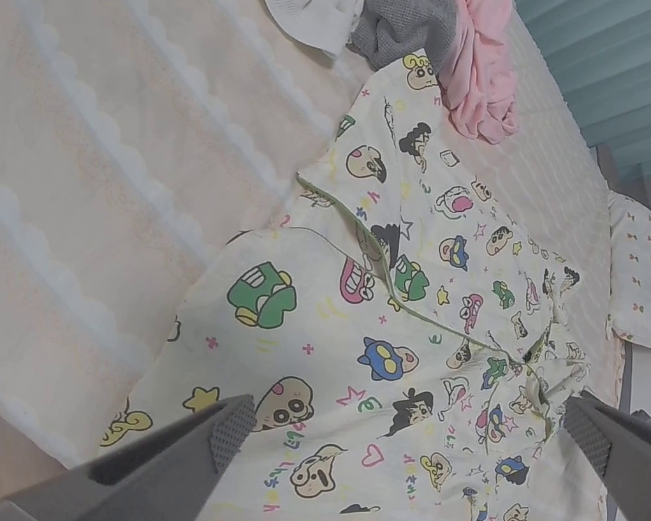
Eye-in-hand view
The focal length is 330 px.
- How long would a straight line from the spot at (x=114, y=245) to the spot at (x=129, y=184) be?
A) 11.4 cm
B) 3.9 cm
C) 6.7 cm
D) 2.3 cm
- B
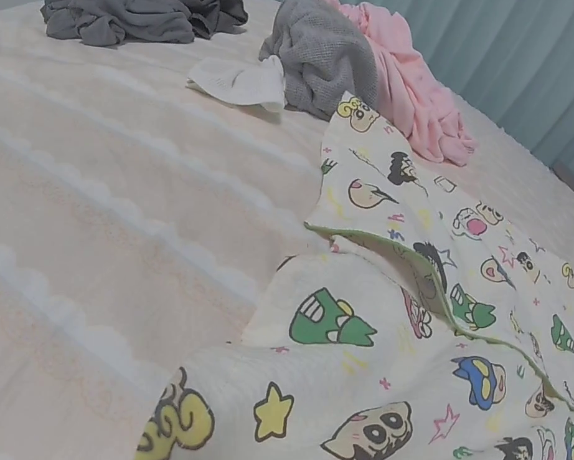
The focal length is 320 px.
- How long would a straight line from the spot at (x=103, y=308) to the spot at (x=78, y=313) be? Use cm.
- 1.3 cm
